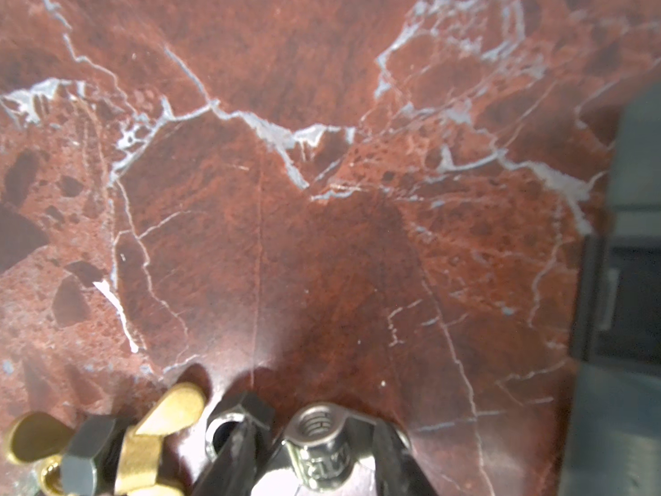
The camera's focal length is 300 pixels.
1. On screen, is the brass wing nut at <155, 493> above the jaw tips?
No
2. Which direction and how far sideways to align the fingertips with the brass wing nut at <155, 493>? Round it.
Left: 2 inches
